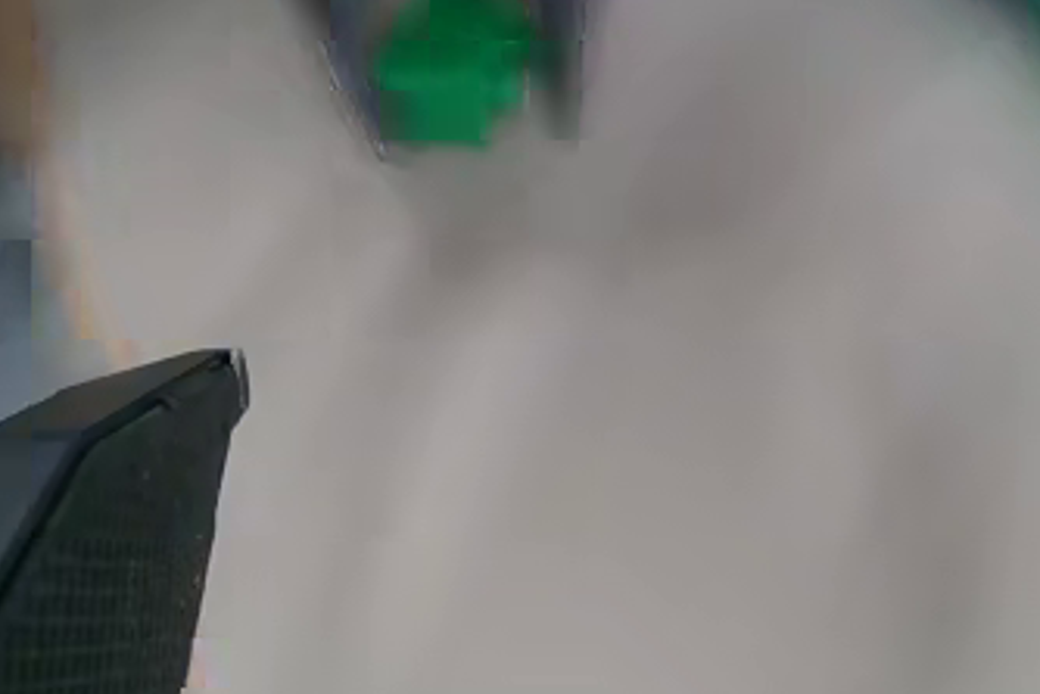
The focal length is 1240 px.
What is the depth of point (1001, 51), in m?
0.273
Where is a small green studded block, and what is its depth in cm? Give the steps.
Pixel: (453, 57)
Opposite edges: (375, 64), (524, 71)
Size in the image = sqrt((524 - 375)^2 + (71 - 64)^2) = 149 px
Physical size ≈ 2.8 cm
Distance = focal length * physical size / size in the image = 1240 * 2.8 / 149 = 23.3 cm
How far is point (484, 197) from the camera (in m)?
0.234
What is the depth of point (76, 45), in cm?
25.1
